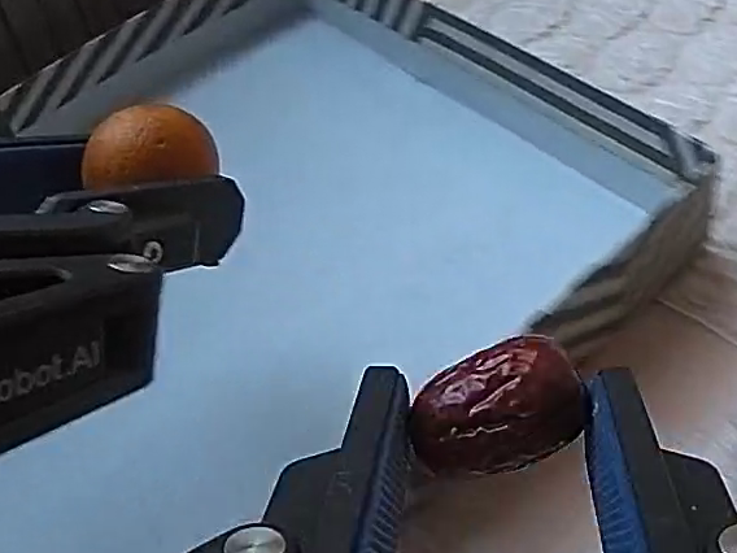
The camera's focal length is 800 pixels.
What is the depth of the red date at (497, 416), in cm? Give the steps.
Physical span ~ 1.9 cm
Edges: (471, 355), (520, 469)
Apparent span = sqrt((520 - 471)**2 + (469 - 355)**2) = 124 px
Depth = focal length * physical span / apparent span = 800 * 1.9 / 124 = 12.3 cm
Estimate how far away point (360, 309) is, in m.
0.230
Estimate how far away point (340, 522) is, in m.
0.083
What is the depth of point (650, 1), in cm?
34.1
